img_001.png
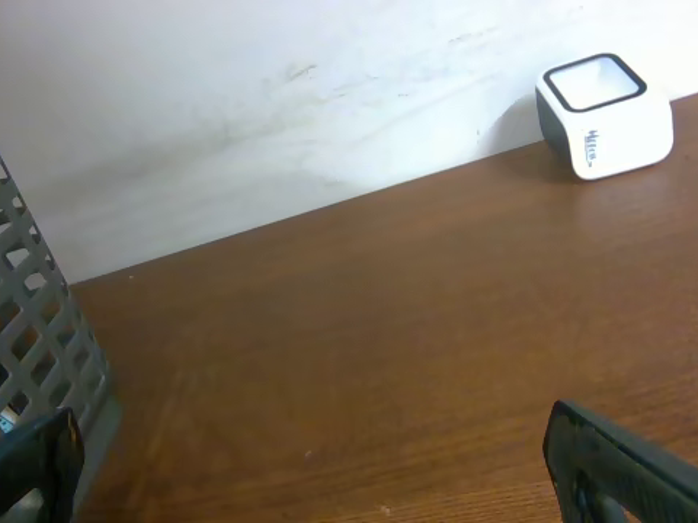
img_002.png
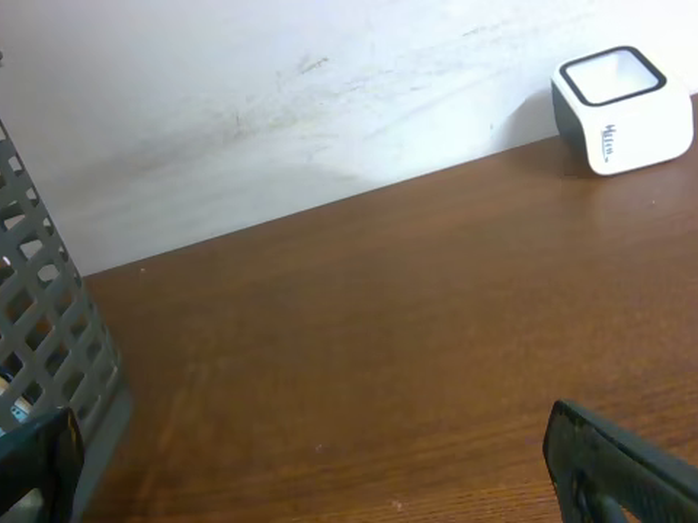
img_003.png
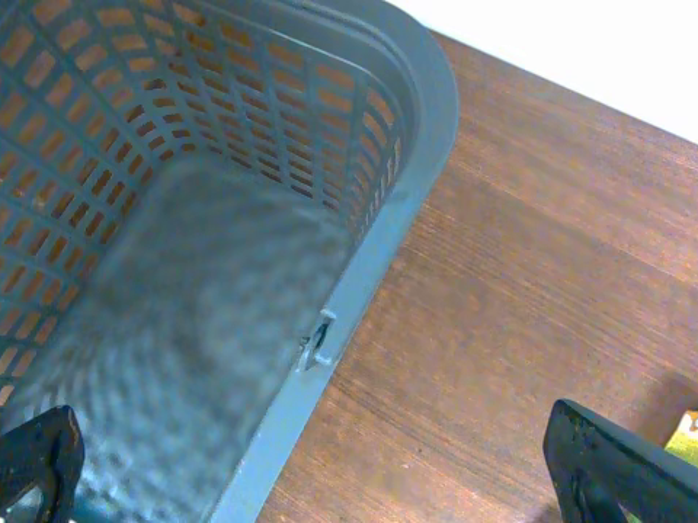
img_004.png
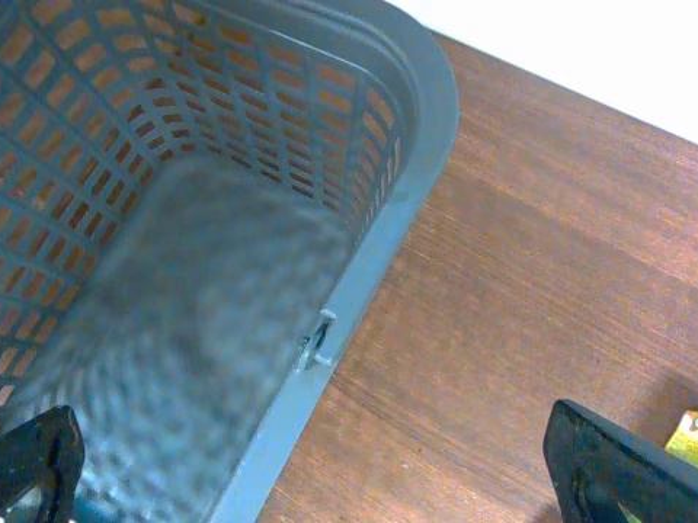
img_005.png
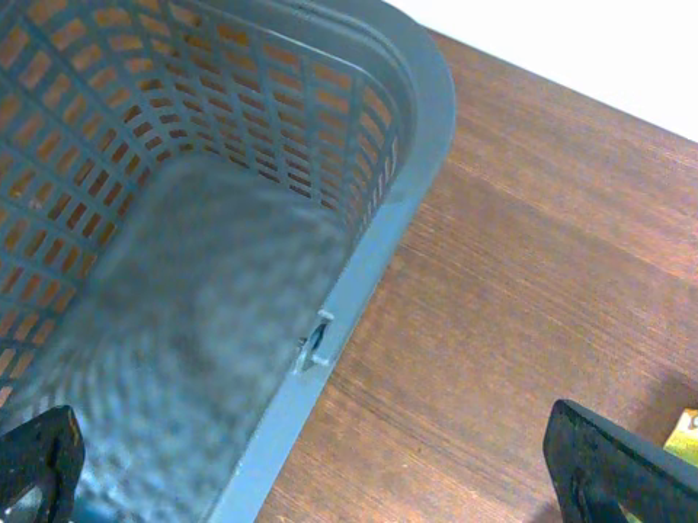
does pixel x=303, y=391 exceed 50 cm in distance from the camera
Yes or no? no
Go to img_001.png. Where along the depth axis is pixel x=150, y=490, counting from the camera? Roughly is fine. 32 cm
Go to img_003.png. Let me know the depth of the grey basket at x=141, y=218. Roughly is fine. 48 cm
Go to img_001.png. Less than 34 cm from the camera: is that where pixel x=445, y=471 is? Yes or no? yes
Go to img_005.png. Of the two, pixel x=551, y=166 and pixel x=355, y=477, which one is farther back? pixel x=551, y=166
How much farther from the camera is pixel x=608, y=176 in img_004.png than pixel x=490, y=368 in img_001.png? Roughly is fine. 20 cm
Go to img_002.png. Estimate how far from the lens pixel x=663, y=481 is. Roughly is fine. 7 cm
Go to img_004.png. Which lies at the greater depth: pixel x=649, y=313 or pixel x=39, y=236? pixel x=649, y=313
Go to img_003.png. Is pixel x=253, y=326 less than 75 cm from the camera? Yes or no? yes
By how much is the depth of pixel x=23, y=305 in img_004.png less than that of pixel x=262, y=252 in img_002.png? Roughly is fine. 19 cm
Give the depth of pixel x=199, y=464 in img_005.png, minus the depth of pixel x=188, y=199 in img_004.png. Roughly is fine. -7 cm
